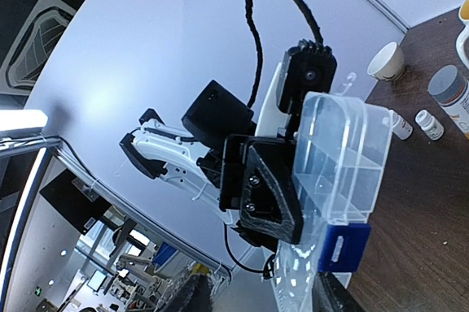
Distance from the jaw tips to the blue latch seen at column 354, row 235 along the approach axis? 2.1cm.
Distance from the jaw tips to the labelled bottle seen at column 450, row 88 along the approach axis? 21.4cm.
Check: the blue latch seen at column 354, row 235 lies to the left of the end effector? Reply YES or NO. NO.
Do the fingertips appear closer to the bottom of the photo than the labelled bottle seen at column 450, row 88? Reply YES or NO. YES.
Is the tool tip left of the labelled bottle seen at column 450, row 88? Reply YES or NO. YES.
